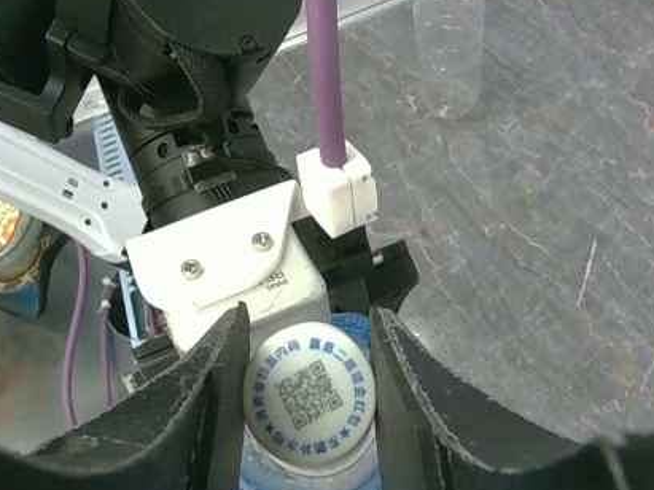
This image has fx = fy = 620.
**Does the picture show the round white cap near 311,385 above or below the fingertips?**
below

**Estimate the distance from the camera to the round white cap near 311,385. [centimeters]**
12.8 cm

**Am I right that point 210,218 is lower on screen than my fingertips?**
no

